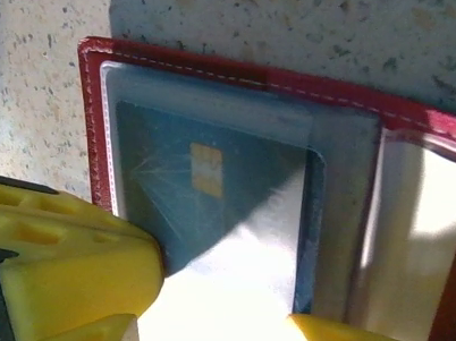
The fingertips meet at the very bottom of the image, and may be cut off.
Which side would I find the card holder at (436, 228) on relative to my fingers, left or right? Right, that's it.
